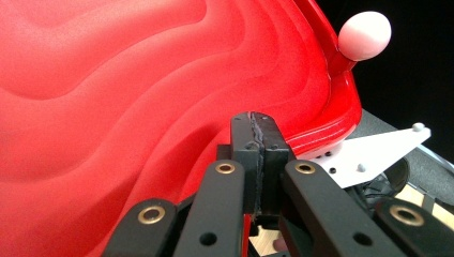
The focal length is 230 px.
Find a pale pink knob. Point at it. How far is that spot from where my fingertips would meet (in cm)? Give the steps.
Where the fingertips would meet: pixel (247, 132), depth ≈ 11.2 cm
Pale pink knob: pixel (364, 34), depth ≈ 14.3 cm
Forward = object depth - fingertip depth = 14.3 - 11.2 = 3.1 cm
Right of the fingertips ≈ 7.5 cm
Down from the fingertips ≈ -6.0 cm
Total distance = √(forward² + right² + down²) = √(3.1² + 7.5² + (-6.0)²) = 10.1 cm
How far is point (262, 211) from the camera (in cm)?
8.3
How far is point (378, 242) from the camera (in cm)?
4.6
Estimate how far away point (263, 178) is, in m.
0.081
